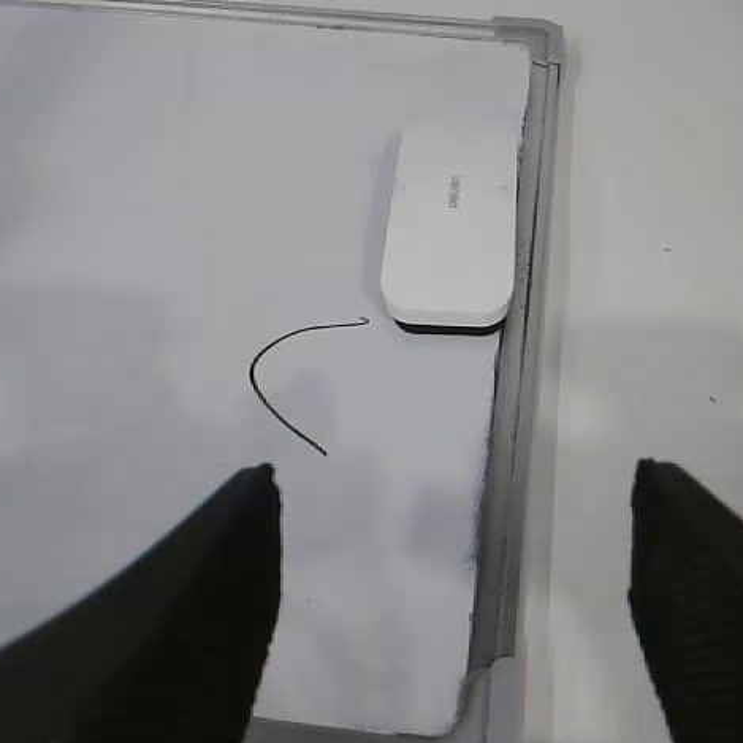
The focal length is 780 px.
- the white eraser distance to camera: 371 millimetres
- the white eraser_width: 60 millimetres
